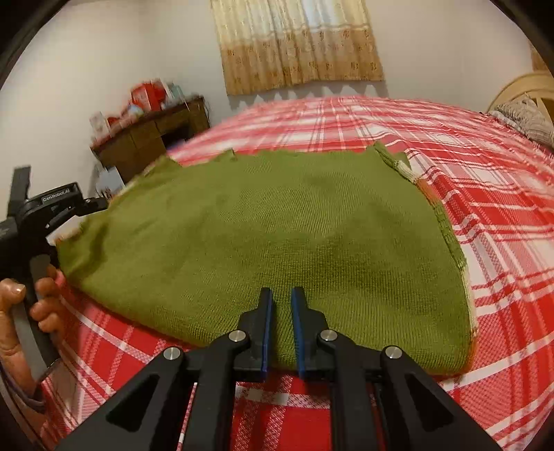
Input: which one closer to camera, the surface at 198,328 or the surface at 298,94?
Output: the surface at 198,328
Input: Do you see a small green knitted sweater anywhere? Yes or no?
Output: yes
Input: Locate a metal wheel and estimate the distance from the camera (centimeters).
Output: not in the image
